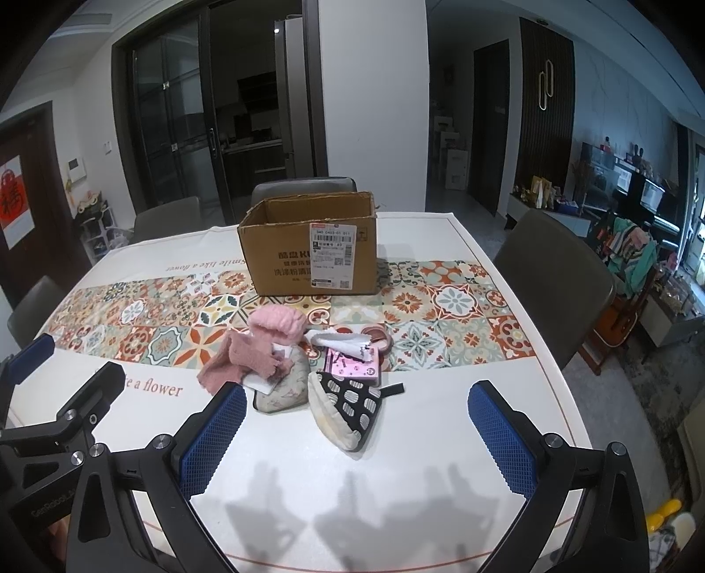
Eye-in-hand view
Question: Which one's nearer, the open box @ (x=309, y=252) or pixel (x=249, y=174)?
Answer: the open box @ (x=309, y=252)

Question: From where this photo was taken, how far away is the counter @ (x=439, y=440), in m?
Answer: 0.282 meters

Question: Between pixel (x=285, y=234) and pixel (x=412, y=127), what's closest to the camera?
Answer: pixel (x=285, y=234)

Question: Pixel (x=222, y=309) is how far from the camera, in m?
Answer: 0.481 meters

